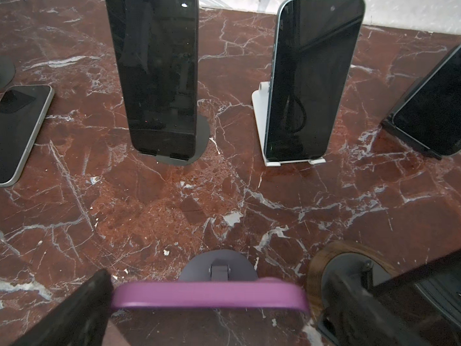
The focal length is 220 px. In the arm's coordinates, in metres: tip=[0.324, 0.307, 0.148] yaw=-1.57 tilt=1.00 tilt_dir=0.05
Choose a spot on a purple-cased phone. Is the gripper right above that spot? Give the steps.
Purple-cased phone: pixel (208, 296)
Where the gripper would land: (213, 280)
Error right in the picture: about 0.000 m
Error up in the picture: about -0.006 m
Picture right, in the arm's axes = (cos(yaw), sin(yaw)) = (cos(-1.57), sin(-1.57)) = (0.001, -1.000)
Picture up, in the arm's axes = (-sin(yaw), cos(yaw)) = (1.000, 0.001)
Move = error right * picture right + error up * picture up = 0.000 * (0.001, -1.000) + (-0.006) * (1.000, 0.001) = (-0.006, 0.000) m
Target = tip + move = (0.324, 0.307) + (-0.006, 0.000) = (0.318, 0.307) m
Distance to move = sqrt((-0.006)^2 + 0.000^2) = 0.006 m
Lined up (within 0.02 m)? 0.006 < 0.02, so yes
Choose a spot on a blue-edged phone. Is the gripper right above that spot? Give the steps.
Blue-edged phone: pixel (312, 74)
Where the gripper would land: (213, 280)
Error right in the picture: about 0.089 m
Error up in the picture: about 0.156 m
Picture right, in the arm's axes = (cos(yaw), sin(yaw)) = (cos(-1.57), sin(-1.57)) = (0.001, -1.000)
Picture up, in the arm's axes = (-sin(yaw), cos(yaw)) = (1.000, 0.001)
Move = error right * picture right + error up * picture up = 0.089 * (0.001, -1.000) + 0.156 * (1.000, 0.001) = (0.156, -0.089) m
Target = tip + move = (0.324, 0.307) + (0.156, -0.089) = (0.480, 0.218) m
Distance to move = sqrt(0.156^2 + (-0.089)^2) = 0.180 m
Lined up (within 0.02 m)? 0.180 >= 0.02, so no
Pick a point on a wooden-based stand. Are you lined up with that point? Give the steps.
Wooden-based stand: pixel (314, 262)
Where the gripper would land: (213, 280)
Error right in the picture: about 0.091 m
Error up in the picture: about 0.019 m
Picture right, in the arm's axes = (cos(yaw), sin(yaw)) = (cos(-1.57), sin(-1.57)) = (0.001, -1.000)
Picture up, in the arm's axes = (-sin(yaw), cos(yaw)) = (1.000, 0.001)
Move = error right * picture right + error up * picture up = 0.091 * (0.001, -1.000) + 0.019 * (1.000, 0.001) = (0.019, -0.091) m
Target = tip + move = (0.324, 0.307) + (0.019, -0.091) = (0.343, 0.216) m
Distance to move = sqrt(0.019^2 + (-0.091)^2) = 0.093 m
Lined up (within 0.02 m)? 0.093 >= 0.02, so no
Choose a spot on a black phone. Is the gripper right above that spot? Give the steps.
Black phone: pixel (155, 68)
Where the gripper would land: (213, 280)
Error right in the picture: about -0.050 m
Error up in the picture: about 0.151 m
Picture right, in the arm's axes = (cos(yaw), sin(yaw)) = (cos(-1.57), sin(-1.57)) = (0.001, -1.000)
Picture up, in the arm's axes = (-sin(yaw), cos(yaw)) = (1.000, 0.001)
Move = error right * picture right + error up * picture up = -0.050 * (0.001, -1.000) + 0.151 * (1.000, 0.001) = (0.151, 0.050) m
Target = tip + move = (0.324, 0.307) + (0.151, 0.050) = (0.475, 0.357) m
Distance to move = sqrt(0.151^2 + 0.050^2) = 0.159 m
Lined up (within 0.02 m)? 0.159 >= 0.02, so no
